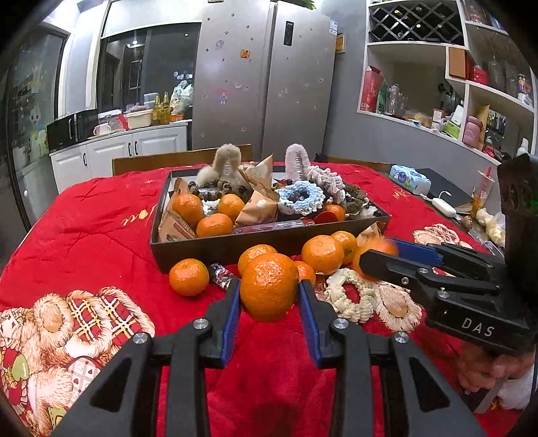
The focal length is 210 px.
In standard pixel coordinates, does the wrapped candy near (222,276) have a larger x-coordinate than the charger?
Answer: no
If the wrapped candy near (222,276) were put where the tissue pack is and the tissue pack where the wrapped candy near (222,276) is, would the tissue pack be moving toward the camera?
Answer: yes
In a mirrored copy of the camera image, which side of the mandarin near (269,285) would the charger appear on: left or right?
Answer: left
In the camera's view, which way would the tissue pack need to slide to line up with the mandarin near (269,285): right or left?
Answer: left
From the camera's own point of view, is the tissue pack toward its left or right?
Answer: right
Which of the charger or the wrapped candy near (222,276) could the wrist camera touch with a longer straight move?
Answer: the charger
